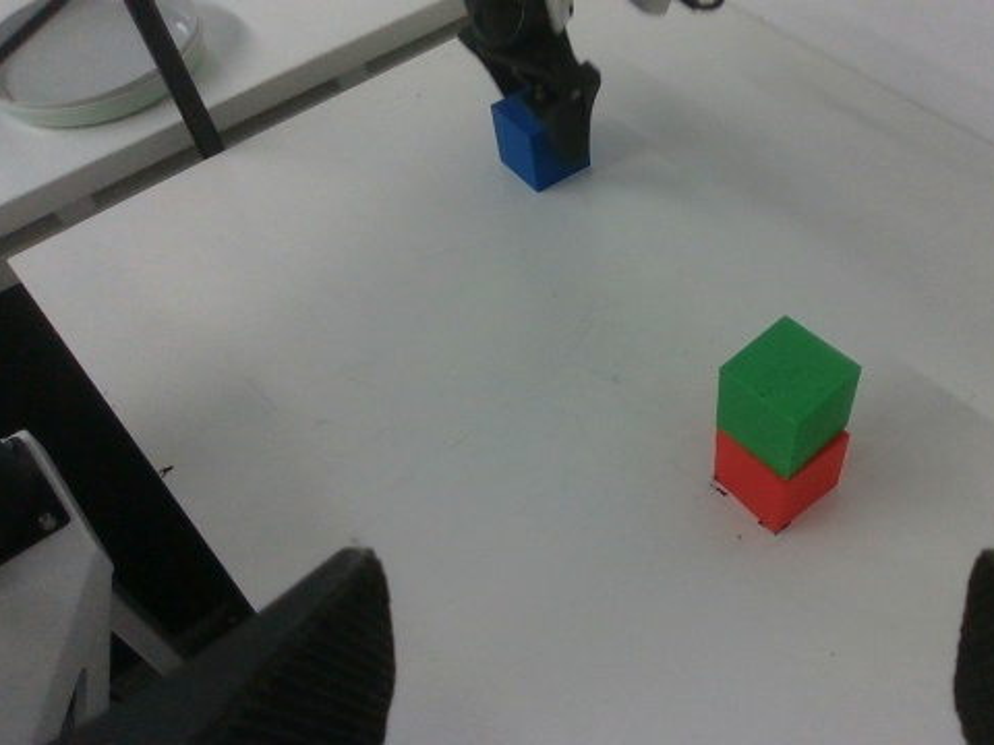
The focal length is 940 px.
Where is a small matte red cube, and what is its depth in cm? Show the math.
Position in the image: (775, 497)
Endpoints: (717, 481), (837, 483)
Apparent size = √((837 − 717)² + (483 − 481)²) = 120 px
Physical size ≈ 6.6 cm
Distance from the camera = focal length × physical size / apparent size = 940 × 6.6 / 120 = 51.7 cm
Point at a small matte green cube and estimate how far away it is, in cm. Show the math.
Position in the image: (787, 381)
Endpoints: (745, 445), (825, 342)
Apparent size = √((825 − 745)² + (445 − 342)²) = 130 px
Physical size ≈ 6.7 cm
Distance from the camera = focal length × physical size / apparent size = 940 × 6.7 / 130 = 48.4 cm
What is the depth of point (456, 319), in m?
0.62
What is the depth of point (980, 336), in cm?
59.8
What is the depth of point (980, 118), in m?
0.71
